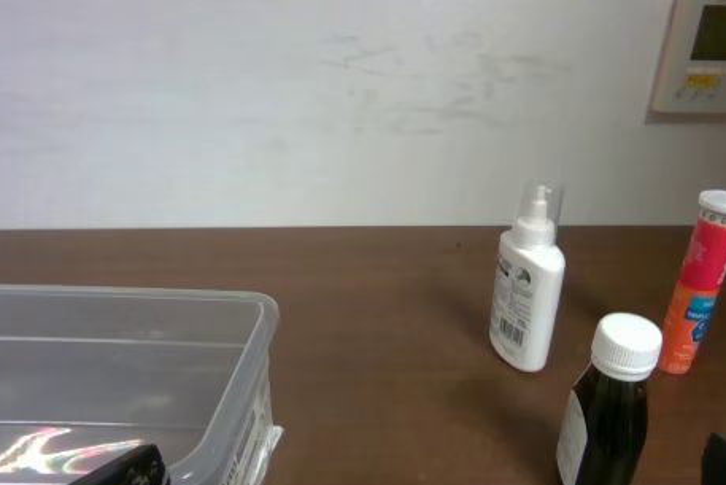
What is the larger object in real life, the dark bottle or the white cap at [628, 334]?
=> the dark bottle
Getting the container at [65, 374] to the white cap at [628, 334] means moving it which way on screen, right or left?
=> right
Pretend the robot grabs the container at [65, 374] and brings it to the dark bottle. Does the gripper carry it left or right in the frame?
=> right
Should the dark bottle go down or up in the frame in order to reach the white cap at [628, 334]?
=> up
